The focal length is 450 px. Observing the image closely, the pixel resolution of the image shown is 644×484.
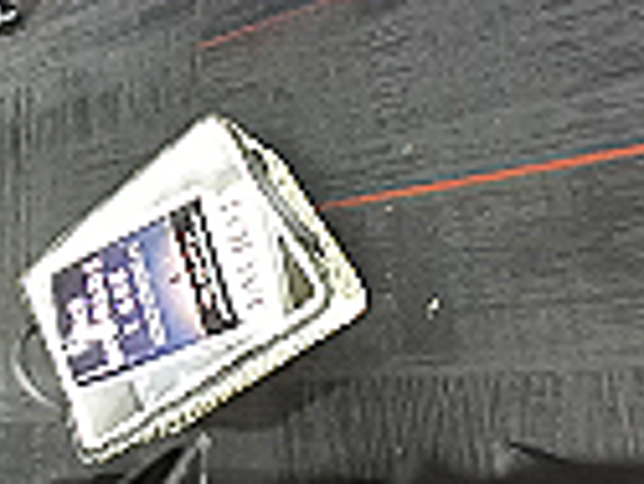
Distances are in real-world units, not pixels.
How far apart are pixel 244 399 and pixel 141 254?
28.3 centimetres

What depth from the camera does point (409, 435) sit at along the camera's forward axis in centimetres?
60.0

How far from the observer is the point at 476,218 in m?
0.614

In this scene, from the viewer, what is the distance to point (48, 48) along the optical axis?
34.86 inches

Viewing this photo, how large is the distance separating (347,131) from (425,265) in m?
0.230

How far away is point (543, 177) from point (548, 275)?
0.124m

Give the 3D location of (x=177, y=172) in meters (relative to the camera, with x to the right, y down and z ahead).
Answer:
(-0.195, -0.094, 0.593)

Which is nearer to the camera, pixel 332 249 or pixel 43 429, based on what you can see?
pixel 332 249

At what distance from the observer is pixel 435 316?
0.612 metres

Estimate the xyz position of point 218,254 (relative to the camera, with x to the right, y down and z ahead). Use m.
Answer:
(-0.118, 0.015, 0.503)

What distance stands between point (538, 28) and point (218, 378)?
0.611m

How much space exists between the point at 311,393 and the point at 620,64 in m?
0.582

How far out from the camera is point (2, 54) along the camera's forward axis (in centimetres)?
92.3

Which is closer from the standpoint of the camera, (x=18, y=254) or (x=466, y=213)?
(x=466, y=213)

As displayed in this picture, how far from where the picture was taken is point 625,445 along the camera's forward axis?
529mm

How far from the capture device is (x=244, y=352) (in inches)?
19.66

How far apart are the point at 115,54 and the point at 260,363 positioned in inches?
26.23

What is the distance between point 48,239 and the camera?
2.694 feet

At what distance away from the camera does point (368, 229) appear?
0.655 metres

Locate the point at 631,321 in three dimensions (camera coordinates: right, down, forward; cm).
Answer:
(35.2, 9.2, 54.6)
